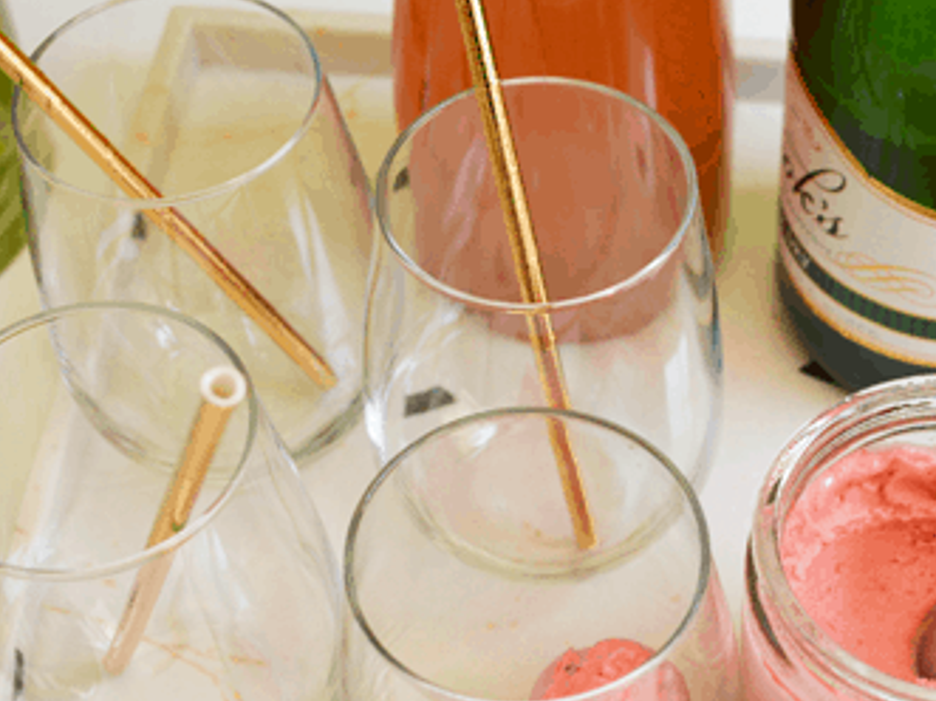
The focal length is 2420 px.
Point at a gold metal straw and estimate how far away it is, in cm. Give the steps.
Pixel: (176, 507)
Endpoints: (111, 674), (230, 368)
Apparent span = √((230 - 111)² + (674 - 368)²) = 328 px
Physical span ≈ 7.3 cm
Distance = focal length × physical span / apparent span = 2420 × 7.3 / 328 = 53.9 cm
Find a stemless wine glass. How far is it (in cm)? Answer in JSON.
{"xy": [541, 676], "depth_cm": 59.5}
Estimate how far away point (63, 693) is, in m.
0.58
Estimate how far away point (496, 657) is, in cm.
60.2
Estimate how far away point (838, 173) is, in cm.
62.8
